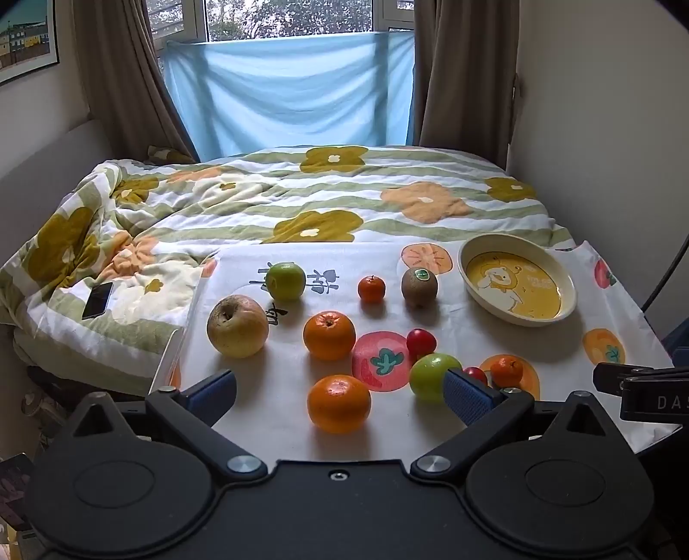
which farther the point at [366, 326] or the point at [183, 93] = point at [183, 93]
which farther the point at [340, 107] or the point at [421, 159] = point at [340, 107]
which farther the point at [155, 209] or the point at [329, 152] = point at [329, 152]
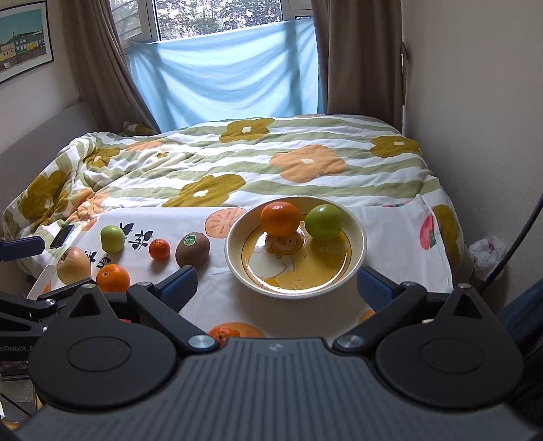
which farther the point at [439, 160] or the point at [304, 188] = point at [439, 160]
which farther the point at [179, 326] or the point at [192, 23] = point at [192, 23]
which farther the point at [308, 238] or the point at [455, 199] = point at [455, 199]
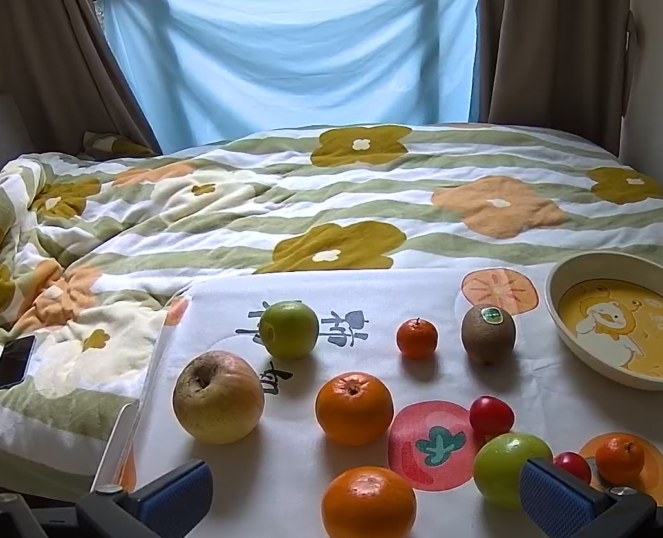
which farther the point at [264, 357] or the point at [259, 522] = point at [264, 357]
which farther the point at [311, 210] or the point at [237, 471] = point at [311, 210]
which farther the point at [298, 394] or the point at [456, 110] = point at [456, 110]
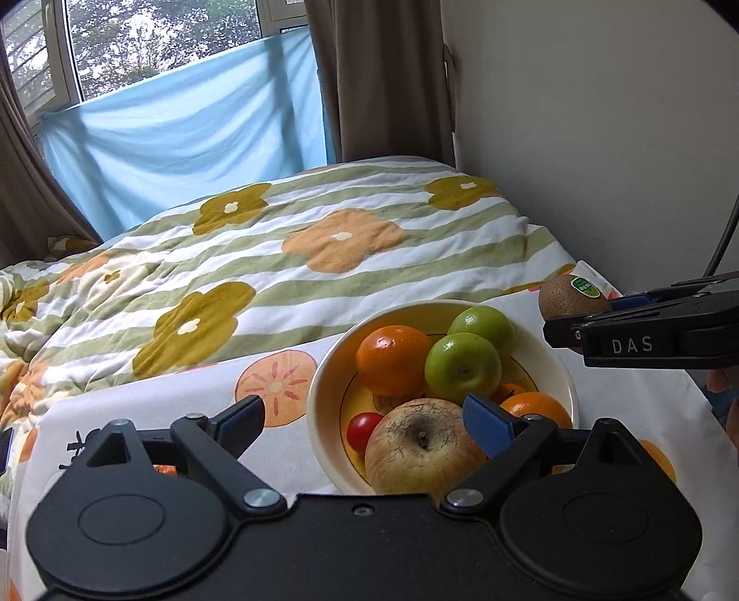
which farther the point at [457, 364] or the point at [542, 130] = point at [542, 130]
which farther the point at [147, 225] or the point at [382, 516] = point at [147, 225]
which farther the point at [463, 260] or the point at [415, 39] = point at [415, 39]
